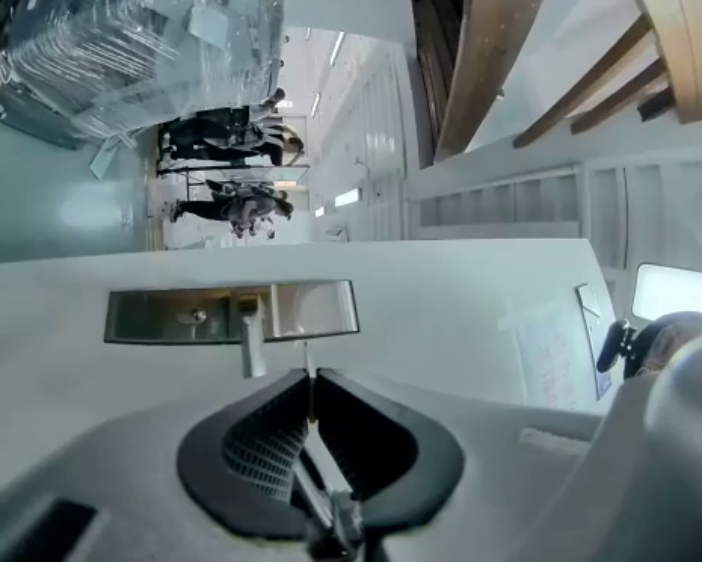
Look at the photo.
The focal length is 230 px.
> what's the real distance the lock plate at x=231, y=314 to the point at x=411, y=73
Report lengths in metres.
2.346 m.
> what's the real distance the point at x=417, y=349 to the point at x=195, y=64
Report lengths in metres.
0.844 m.
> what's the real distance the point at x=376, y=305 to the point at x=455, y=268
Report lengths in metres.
0.157 m.
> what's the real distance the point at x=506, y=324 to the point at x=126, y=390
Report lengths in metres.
0.557 m.
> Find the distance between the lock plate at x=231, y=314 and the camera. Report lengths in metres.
0.240 m.
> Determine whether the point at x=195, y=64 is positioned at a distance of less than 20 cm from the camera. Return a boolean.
False
